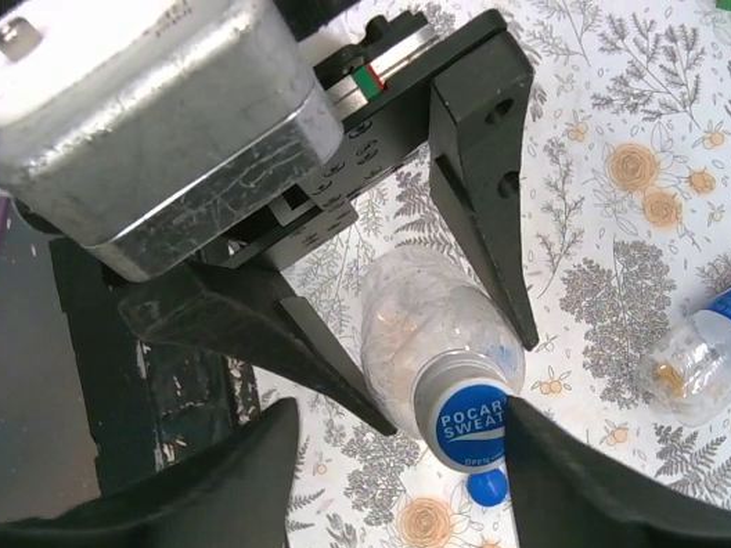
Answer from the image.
[request] If the gripper moved a little to the right in this view, would it get closer to the blue cap seen at (486, 487)?
[reply] yes
[request] Hauling the bottle seen at (699, 367) over to the white cap seen at (463, 390), which side of the bottle seen at (699, 367) is the leading side, right or left?
[reply] left
[request] If a tool sweeps the white cap seen at (463, 390) leftward in the camera image, does the white cap seen at (463, 390) get closer to the bottle seen at (699, 367)?
[reply] no
[request] With one ping from a sonar on the camera, would it pick up the echo off the white cap seen at (463, 390) before the one off the blue cap seen at (486, 487)?
[reply] yes
[request] To make 'the blue cap seen at (486, 487) is ___ the camera than the white cap seen at (463, 390)' false, which would you put in the blank, farther from or closer to?
[reply] closer to
[request] Does a band rising from the image's bottom edge touch the blue cap seen at (486, 487) before it touches the white cap seen at (463, 390)?
[reply] yes
